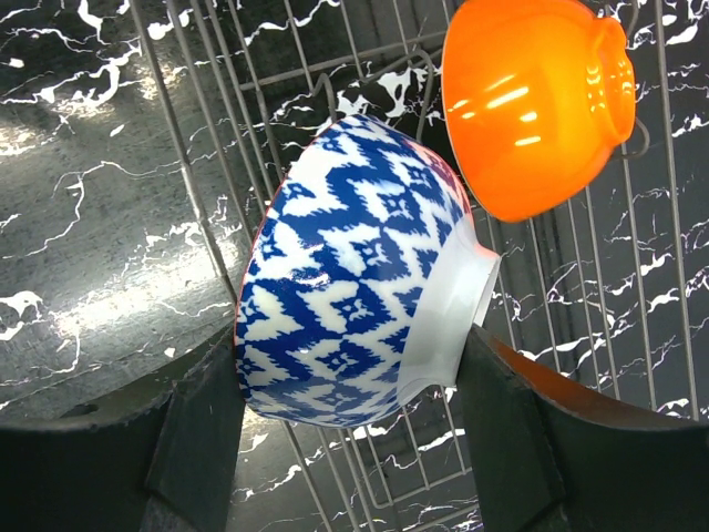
Estimate depth: the spot at x=306, y=217. Measure in centimeters. Answer: 11.0 centimetres.
distance camera the spot at x=559, y=366
Measure in centimeters. Answer: 35.3 centimetres.
What's the distance from my viewpoint to the spot at x=258, y=397 in centimeters? Answer: 12.5 centimetres.
how far away is the spot at x=568, y=440 from the spot at x=316, y=331
Measure in centimeters. Answer: 6.3 centimetres.
Identify the one closer to the camera: the spot at x=32, y=182 or the spot at x=568, y=440. Answer: The spot at x=568, y=440.
